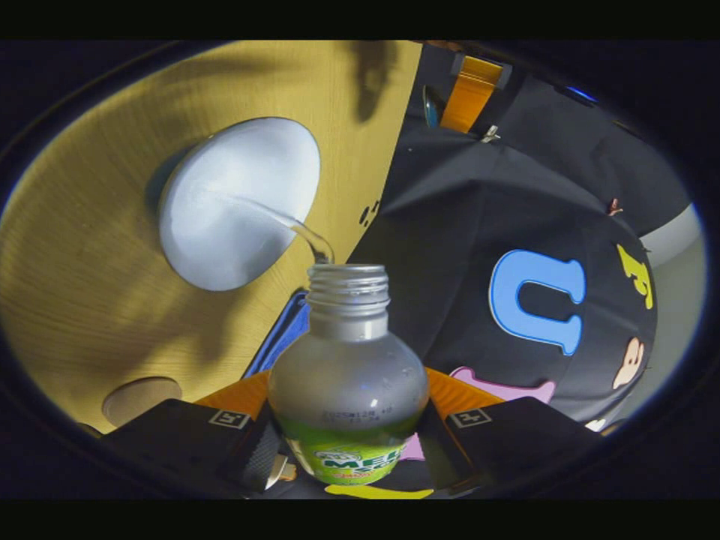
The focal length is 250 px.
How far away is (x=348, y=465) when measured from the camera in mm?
76

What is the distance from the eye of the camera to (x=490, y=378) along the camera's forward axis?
41.9 centimetres

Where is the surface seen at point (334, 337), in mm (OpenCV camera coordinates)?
(-9, 28, 87)

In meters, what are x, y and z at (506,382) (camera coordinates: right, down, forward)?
(0.317, 0.256, 0.400)

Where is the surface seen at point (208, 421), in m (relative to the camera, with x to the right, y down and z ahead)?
(-0.054, 0.060, 0.058)

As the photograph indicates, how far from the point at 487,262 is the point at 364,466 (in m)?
0.571

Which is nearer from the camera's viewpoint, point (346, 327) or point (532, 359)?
point (346, 327)

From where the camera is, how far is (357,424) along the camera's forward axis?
0.071 metres

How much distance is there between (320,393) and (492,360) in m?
0.499

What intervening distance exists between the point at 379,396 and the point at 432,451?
43 mm

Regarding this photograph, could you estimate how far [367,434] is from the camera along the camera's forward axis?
72 millimetres

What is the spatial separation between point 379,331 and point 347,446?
0.183 ft

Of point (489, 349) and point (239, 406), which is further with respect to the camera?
point (489, 349)

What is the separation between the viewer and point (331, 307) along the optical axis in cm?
8.6

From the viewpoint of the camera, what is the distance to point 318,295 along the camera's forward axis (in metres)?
0.088

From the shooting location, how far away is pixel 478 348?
466mm

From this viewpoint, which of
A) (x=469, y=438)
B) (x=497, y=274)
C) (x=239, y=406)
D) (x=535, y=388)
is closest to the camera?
(x=469, y=438)

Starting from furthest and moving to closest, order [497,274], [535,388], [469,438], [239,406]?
[497,274] → [535,388] → [239,406] → [469,438]

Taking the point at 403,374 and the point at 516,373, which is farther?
the point at 516,373

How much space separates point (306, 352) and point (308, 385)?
0.58 inches

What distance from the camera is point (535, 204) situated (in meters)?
0.551

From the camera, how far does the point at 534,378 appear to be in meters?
0.377
